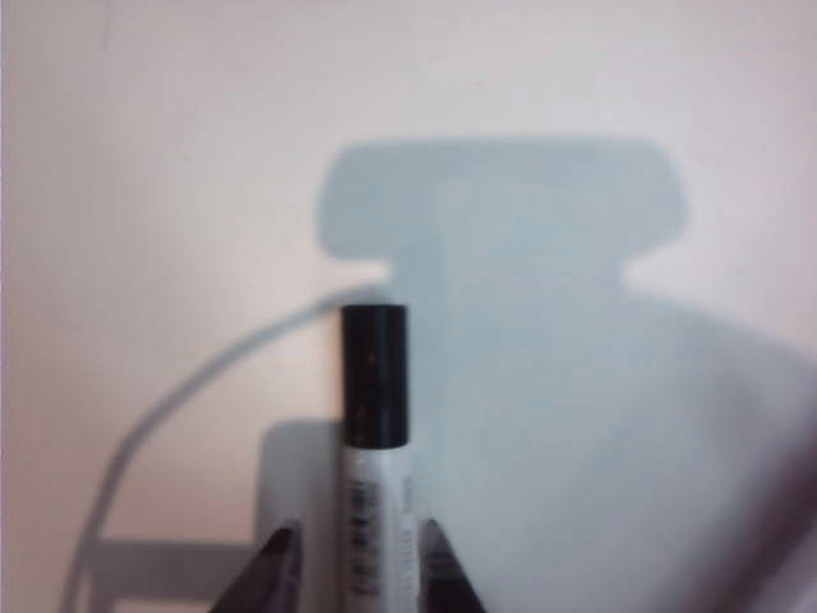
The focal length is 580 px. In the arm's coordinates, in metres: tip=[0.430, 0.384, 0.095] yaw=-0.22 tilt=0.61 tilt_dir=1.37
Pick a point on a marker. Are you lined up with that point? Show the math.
Marker: at (373, 423)
Spot straight below the gripper: (377, 487)
Error right in the picture ≈ -0.001 m
Error up in the picture ≈ 0.013 m
Picture right, in the arm's axes = (cos(yaw), sin(yaw)) = (cos(-0.22), sin(-0.22)) = (0.976, -0.218)
Picture up, in the arm's axes = (-sin(yaw), cos(yaw)) = (0.218, 0.976)
Move = error right × picture right + error up × picture up = -0.001 × (0.976, -0.218) + 0.013 × (0.218, 0.976) = (0.002, 0.013) m
New position = tip + move = (0.430, 0.384) + (0.002, 0.013) = (0.432, 0.397) m
Distance to move = √(0.002² + 0.013²) = 0.013 m
Lined up (within 0.02 m)? 0.013 < 0.02, so yes
